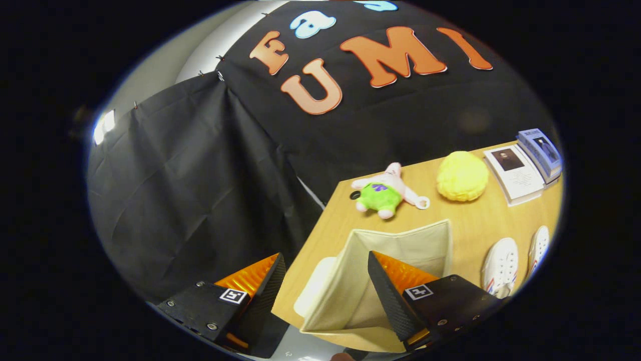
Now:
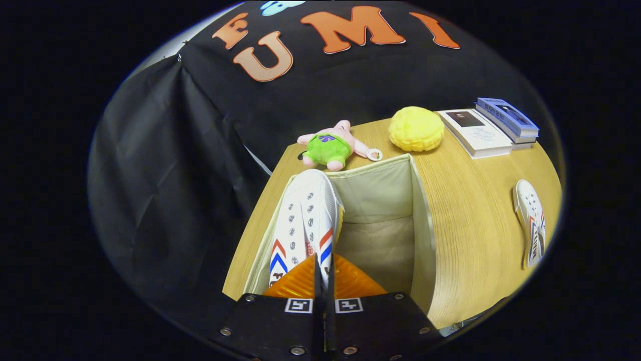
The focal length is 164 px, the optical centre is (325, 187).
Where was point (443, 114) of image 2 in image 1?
[489, 154]
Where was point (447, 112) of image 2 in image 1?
[492, 151]
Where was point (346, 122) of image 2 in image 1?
[397, 165]
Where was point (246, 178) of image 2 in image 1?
[297, 207]
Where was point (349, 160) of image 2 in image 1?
[398, 206]
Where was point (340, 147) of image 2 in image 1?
[392, 197]
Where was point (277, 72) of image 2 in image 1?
[328, 106]
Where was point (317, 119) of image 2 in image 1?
[367, 154]
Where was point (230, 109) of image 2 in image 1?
[282, 139]
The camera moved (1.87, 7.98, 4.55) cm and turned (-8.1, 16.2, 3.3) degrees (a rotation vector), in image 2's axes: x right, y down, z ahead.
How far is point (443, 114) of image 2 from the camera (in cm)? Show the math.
In image 1: (489, 154)
Lens distortion: too large to triangulate
Estimated depth ≈ 42.6 cm
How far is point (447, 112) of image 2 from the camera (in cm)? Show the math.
In image 1: (492, 151)
Lens distortion: too large to triangulate
Estimated depth ≈ 42.3 cm
